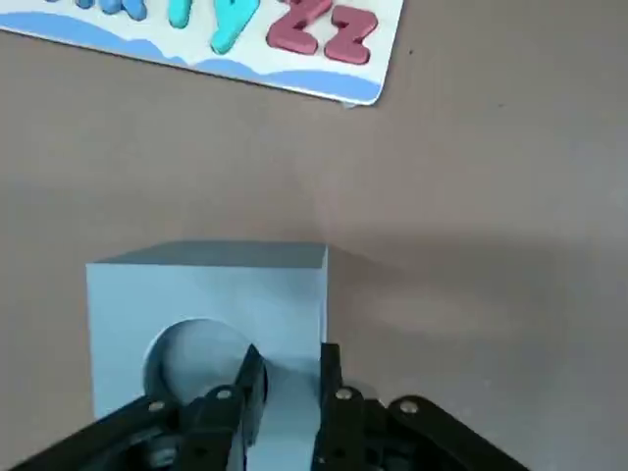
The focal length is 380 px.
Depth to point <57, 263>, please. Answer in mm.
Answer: 232
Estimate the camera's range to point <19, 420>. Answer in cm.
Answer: 25
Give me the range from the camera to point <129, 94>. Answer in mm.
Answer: 216
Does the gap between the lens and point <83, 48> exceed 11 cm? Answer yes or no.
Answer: yes
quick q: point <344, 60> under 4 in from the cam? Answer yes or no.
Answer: no
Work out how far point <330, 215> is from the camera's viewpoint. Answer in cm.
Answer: 22
